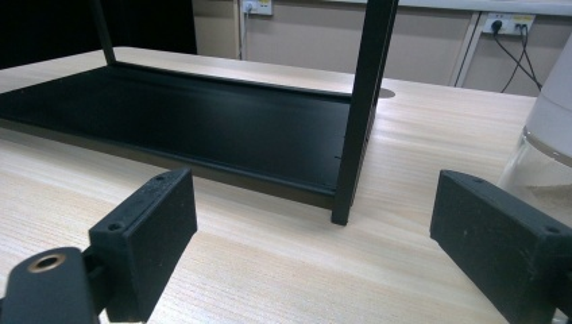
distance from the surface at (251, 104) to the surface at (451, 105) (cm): 29.8
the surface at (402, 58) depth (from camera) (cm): 149.2
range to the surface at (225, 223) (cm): 20.5
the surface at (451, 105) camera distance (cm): 43.8
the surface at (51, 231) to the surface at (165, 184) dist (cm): 16.7
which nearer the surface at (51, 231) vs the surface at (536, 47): surface at (51, 231)
